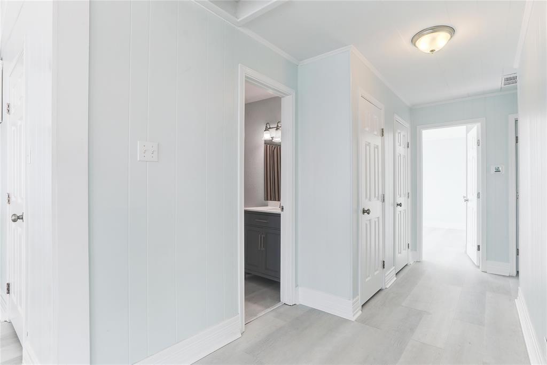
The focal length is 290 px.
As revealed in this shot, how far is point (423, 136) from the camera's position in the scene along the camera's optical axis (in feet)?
24.7

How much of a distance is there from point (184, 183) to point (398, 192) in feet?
10.0

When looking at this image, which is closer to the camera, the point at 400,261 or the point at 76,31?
the point at 76,31

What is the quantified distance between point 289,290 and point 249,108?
2676 millimetres

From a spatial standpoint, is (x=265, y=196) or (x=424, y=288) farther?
(x=265, y=196)

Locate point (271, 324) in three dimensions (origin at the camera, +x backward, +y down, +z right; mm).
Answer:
(-2424, 1187, -20)

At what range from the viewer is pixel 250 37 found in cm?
236

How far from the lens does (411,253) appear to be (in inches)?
173

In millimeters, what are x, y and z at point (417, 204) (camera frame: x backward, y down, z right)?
(-4457, 334, 2233)

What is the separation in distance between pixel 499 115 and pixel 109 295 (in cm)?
479

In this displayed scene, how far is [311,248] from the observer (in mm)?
2822

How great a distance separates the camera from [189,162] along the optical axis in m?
1.87

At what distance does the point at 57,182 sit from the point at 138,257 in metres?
0.55

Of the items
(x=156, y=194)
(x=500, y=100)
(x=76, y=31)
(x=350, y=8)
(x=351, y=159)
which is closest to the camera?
(x=76, y=31)

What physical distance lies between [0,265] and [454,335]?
12.5 ft

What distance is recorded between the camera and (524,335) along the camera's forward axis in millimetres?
2227

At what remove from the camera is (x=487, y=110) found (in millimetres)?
3967

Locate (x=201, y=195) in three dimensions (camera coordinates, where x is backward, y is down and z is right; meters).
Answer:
(-1.94, 0.09, -0.49)

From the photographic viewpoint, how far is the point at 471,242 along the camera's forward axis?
4.40 meters

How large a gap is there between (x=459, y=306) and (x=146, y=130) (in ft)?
10.3

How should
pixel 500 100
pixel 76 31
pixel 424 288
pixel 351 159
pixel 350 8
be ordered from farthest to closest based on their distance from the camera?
pixel 500 100
pixel 424 288
pixel 351 159
pixel 350 8
pixel 76 31

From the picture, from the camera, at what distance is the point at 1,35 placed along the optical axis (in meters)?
2.37

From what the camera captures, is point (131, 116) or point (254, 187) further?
point (254, 187)
